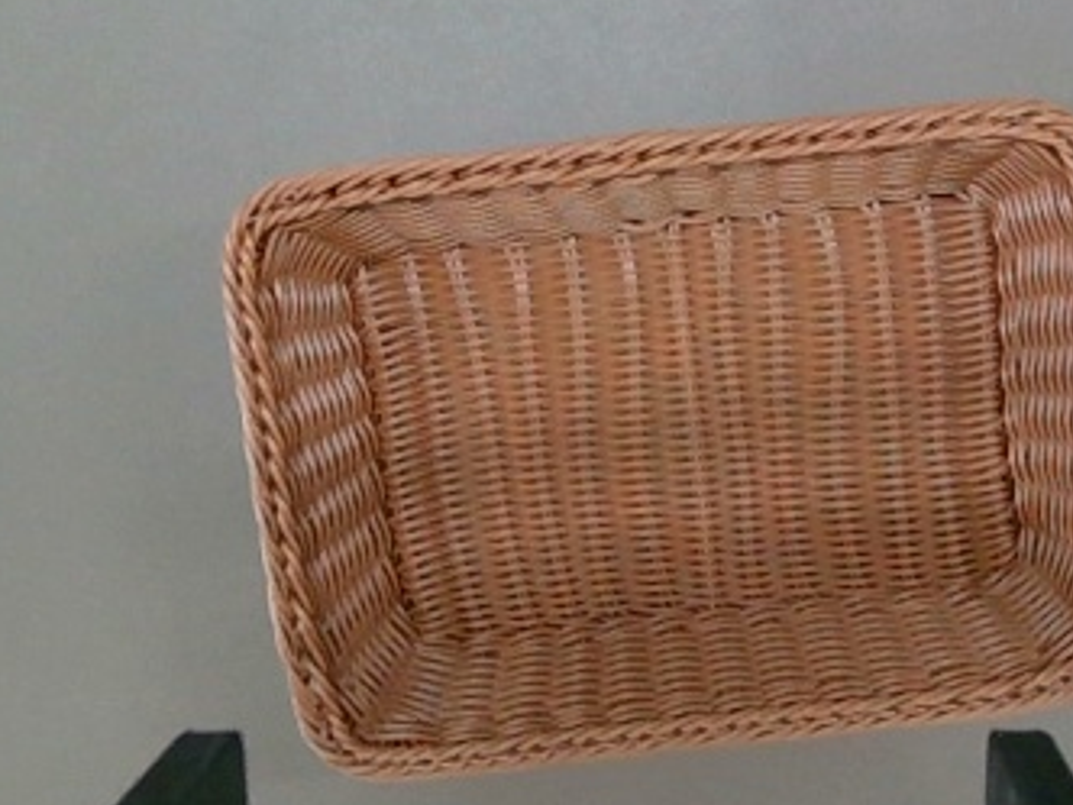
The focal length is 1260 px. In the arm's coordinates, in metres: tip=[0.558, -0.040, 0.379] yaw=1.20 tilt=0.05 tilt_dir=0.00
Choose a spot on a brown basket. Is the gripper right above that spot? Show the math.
Brown basket: at (664, 434)
Spot straight below the gripper: (659, 313)
Offset right in the image ≈ 0.000 m
Offset up in the image ≈ -0.053 m
Image right, in the arm's axes = (cos(yaw), sin(yaw)) = (cos(1.20), sin(1.20)) = (0.362, 0.932)
Image up, in the arm's axes = (-sin(yaw), cos(yaw)) = (-0.932, 0.362)
Move = offset right × image right + offset up × image up = 0.000 × (0.362, 0.932) + (-0.053) × (-0.932, 0.362) = (0.049, -0.019) m
Goal = tip + move = (0.558, -0.040) + (0.049, -0.019) = (0.607, -0.059) m
Length of the move = √(0.049² + (-0.019)²) = 0.053 m
Lined up (within 0.02 m)? 0.053 ≥ 0.02, so no
